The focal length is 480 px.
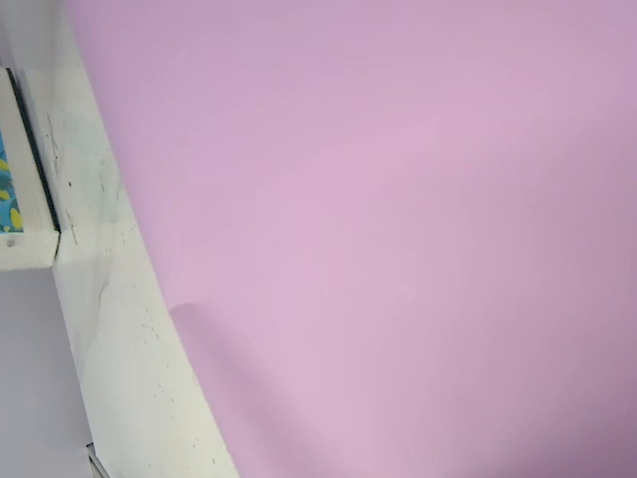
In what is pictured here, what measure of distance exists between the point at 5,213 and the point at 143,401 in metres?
0.21

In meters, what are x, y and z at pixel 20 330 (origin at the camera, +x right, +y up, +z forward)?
(-0.309, -0.098, 0.593)

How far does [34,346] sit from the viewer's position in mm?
598

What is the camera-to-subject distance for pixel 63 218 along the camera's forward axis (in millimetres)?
445

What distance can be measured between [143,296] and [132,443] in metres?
0.16

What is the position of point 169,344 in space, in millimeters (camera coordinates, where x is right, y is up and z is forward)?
(-69, -49, 247)

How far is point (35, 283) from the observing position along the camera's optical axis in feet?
1.96

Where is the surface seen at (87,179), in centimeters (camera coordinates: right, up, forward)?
(-13.6, 3.1, 34.0)

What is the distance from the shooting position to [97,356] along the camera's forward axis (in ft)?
1.41

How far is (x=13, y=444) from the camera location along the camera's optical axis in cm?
59.5

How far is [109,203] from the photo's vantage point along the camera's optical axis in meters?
0.30

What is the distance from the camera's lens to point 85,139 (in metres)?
0.32

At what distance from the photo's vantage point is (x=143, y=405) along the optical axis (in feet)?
1.07

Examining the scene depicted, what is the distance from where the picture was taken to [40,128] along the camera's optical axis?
17.55 inches

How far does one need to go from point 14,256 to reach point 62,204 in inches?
3.47
